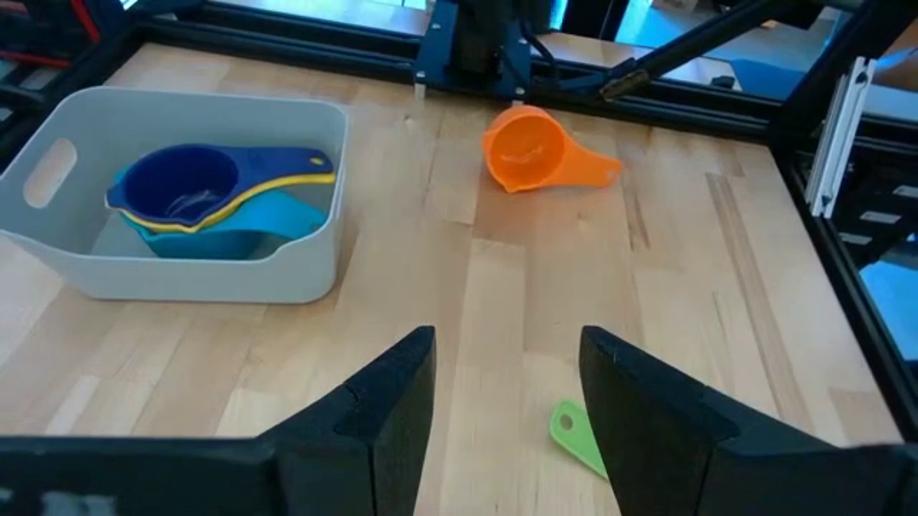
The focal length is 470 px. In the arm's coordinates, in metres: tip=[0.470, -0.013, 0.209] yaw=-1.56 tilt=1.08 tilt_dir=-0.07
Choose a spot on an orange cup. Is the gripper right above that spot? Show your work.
Orange cup: pixel (534, 148)
Going straight down, the gripper lands: below the picture
Gap right in the picture: about 0.077 m
Gap up in the picture: about 0.310 m
Picture right, in the arm's axes = (cos(yaw), sin(yaw)) = (cos(-1.56), sin(-1.56)) = (0.011, -1.000)
Picture up, in the arm's axes = (-sin(yaw), cos(yaw)) = (1.000, 0.011)
Move = gap right * picture right + gap up * picture up = 0.077 * (0.011, -1.000) + 0.310 * (1.000, 0.011) = (0.311, -0.074) m
Goal = tip + move = (0.470, -0.013) + (0.311, -0.074) = (0.781, -0.087) m
Distance to move = sqrt(0.311^2 + (-0.074)^2) = 0.320 m
Lined up (within 0.02 m)? 0.320 >= 0.02, so no
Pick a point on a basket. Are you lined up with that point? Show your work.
Basket: pixel (174, 273)
Going straight down, the gripper lands: below the picture
Gap right in the picture: about -0.176 m
Gap up in the picture: about 0.135 m
Picture right, in the arm's axes = (cos(yaw), sin(yaw)) = (cos(-1.56), sin(-1.56)) = (0.011, -1.000)
Picture up, in the arm's axes = (-sin(yaw), cos(yaw)) = (1.000, 0.011)
Move = gap right * picture right + gap up * picture up = -0.176 * (0.011, -1.000) + 0.135 * (1.000, 0.011) = (0.133, 0.177) m
Goal = tip + move = (0.470, -0.013) + (0.133, 0.177) = (0.603, 0.164) m
Distance to move = sqrt(0.133^2 + 0.177^2) = 0.221 m
Lined up (within 0.02 m)? 0.221 >= 0.02, so no
